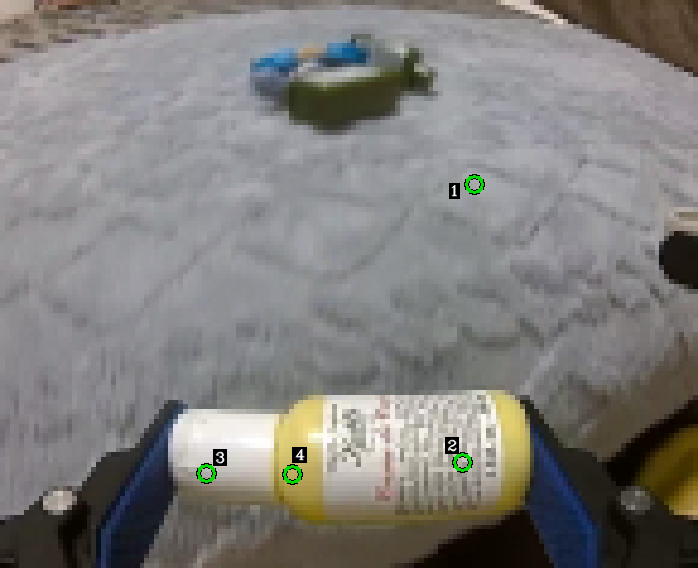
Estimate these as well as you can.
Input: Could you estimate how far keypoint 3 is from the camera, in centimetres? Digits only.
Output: 9.2
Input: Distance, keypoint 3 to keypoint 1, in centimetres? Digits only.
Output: 21.5
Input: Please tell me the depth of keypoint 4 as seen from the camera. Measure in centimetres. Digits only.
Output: 9.1
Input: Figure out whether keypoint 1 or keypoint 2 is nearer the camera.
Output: keypoint 2
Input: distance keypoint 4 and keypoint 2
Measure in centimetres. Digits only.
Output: 3.5
